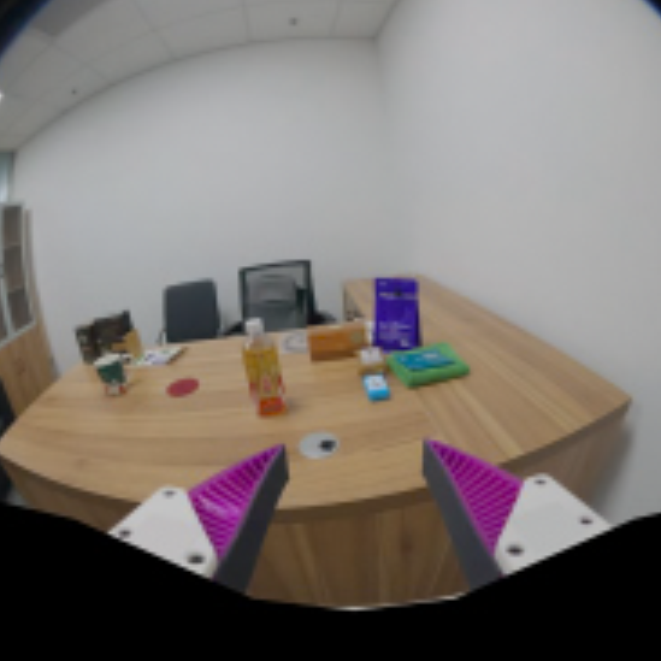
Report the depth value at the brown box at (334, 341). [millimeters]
That's 803 millimeters.
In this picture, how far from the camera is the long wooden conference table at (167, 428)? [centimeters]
Roughly 56.4 centimeters.
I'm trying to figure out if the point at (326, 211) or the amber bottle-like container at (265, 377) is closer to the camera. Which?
Going with the amber bottle-like container at (265, 377).
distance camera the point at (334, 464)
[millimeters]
Roughly 454 millimeters.
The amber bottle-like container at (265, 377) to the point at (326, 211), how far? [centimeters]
161.0 centimeters
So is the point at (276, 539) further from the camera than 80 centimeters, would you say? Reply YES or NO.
NO
